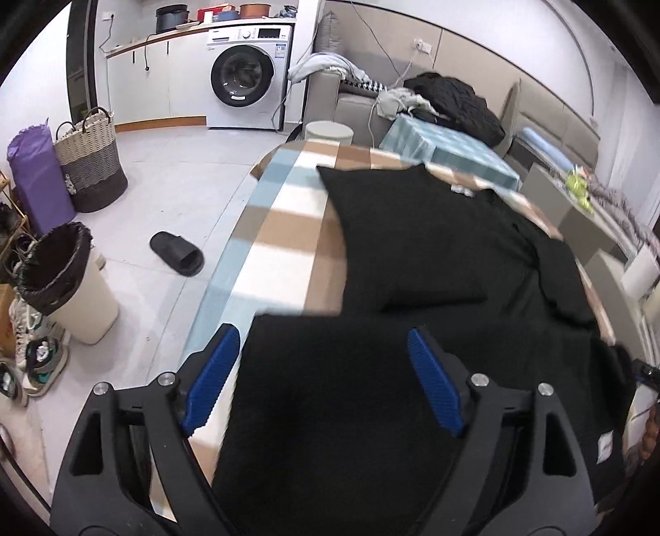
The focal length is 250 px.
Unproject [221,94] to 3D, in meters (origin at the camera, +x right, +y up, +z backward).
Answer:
(-0.780, 1.305, -1.584)

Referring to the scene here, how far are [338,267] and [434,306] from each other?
0.350ft

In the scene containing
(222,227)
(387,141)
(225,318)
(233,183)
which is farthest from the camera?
(387,141)

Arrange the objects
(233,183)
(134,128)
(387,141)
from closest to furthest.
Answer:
(233,183)
(387,141)
(134,128)

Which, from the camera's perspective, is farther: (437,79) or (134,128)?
(134,128)

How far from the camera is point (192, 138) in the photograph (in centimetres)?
170.9

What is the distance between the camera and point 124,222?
38.76 inches

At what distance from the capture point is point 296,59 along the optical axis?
1.48 m

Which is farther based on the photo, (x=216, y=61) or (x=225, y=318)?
(x=216, y=61)

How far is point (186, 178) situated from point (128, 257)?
0.65 meters

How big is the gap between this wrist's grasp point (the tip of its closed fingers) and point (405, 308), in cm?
12.0

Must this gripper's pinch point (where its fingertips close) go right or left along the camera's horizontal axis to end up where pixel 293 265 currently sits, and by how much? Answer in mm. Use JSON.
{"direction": "left", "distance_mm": 28}

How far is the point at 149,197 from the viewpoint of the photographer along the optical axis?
1.14 metres

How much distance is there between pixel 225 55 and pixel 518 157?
2.99 meters

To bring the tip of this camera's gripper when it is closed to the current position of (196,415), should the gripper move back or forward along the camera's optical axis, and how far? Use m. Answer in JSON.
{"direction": "back", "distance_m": 0.069}

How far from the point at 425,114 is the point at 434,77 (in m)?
0.66

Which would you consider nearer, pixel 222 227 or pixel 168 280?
pixel 168 280

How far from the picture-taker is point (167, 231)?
0.99m

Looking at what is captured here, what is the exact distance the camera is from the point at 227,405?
161 mm

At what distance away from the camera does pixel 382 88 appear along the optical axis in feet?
5.12

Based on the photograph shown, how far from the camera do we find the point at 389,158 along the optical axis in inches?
19.71

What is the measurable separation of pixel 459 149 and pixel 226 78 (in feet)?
5.72

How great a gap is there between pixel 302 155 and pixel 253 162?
3.925 ft

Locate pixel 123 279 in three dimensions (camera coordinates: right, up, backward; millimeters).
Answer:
(-768, -72, -778)

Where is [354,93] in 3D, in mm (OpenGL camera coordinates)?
(243, 1230, -1582)

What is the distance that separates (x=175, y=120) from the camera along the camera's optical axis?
1.83m

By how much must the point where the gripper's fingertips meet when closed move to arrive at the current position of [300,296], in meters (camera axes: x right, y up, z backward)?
(-0.019, 0.002, -0.105)
